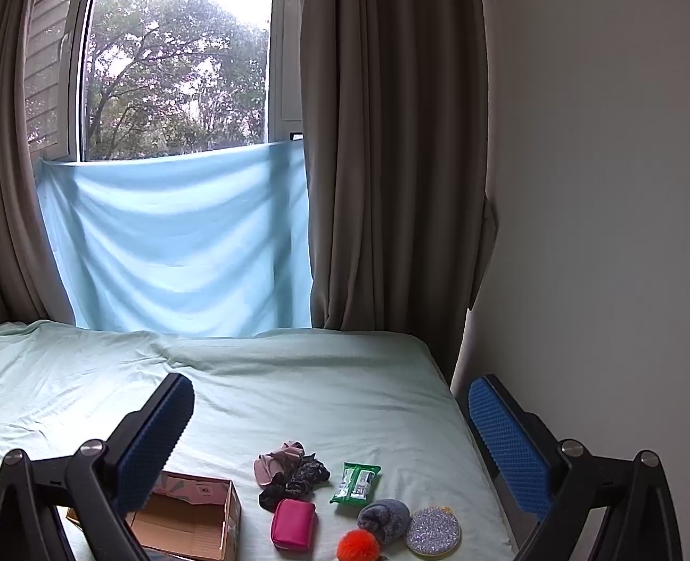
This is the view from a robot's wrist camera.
Straight-line distance, the surface at (88, 311) to the surface at (177, 231): 64.8 cm.
Relative to the camera, the surface at (82, 312) sits at a depth of 115.3 cm.
The depth of the surface at (88, 311) is 115.7 cm.
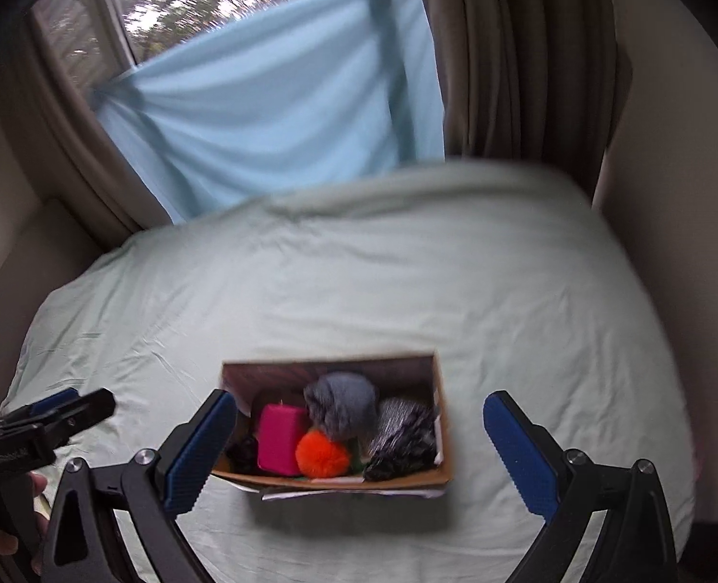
Straight-line distance, the surface at (434, 229) to the surface at (522, 154): 46.7 cm.
Relative to the camera, the surface at (211, 336) sits at a depth of 56.1 cm.
The depth of the surface at (522, 154) is 73.5 cm.
